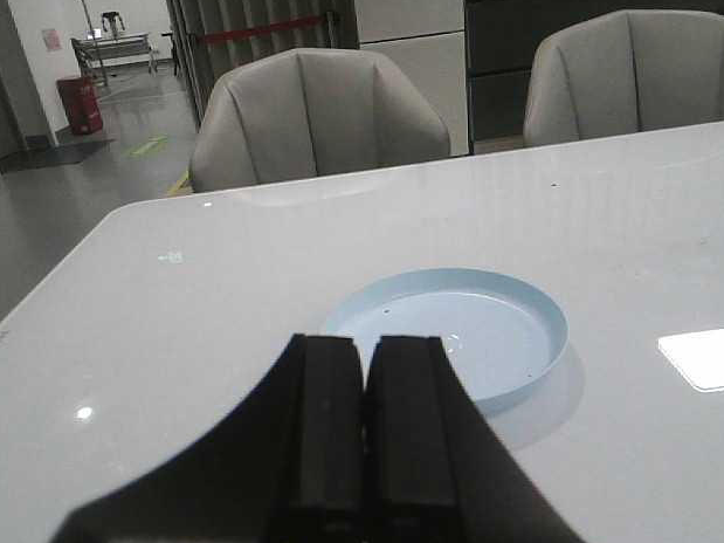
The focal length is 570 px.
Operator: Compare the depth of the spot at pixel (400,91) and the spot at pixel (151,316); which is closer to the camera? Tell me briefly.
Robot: Going with the spot at pixel (151,316).
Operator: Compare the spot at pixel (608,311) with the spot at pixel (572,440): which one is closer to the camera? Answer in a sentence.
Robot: It's the spot at pixel (572,440).
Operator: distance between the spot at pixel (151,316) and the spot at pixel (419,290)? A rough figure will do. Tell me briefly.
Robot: About 25 cm.
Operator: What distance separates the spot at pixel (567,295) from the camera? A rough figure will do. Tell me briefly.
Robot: Depth: 49 cm.
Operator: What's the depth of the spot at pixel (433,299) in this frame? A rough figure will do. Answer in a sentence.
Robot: It's 51 cm away.
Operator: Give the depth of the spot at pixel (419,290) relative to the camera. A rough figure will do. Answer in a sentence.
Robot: I'd estimate 53 cm.
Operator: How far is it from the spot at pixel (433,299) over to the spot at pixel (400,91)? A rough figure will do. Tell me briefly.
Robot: Just about 71 cm.
